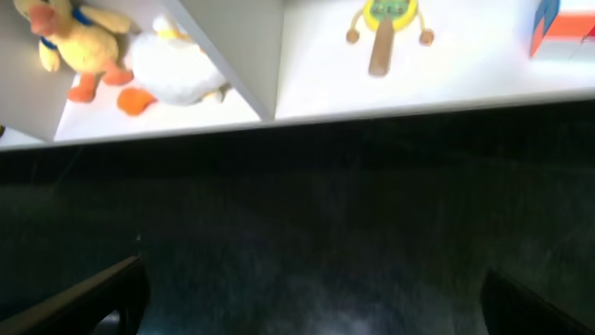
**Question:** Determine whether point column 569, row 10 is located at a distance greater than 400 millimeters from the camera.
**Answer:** no

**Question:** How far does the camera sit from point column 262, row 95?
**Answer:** 291 millimeters

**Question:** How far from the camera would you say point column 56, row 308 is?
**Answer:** 71 millimeters

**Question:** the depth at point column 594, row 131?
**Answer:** 306 millimeters

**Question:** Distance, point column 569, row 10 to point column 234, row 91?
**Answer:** 284 millimeters

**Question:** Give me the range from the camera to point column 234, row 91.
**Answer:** 340 millimeters

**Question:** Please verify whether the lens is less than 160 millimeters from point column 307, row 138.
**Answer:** no

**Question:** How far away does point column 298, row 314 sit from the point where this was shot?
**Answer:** 329 millimeters

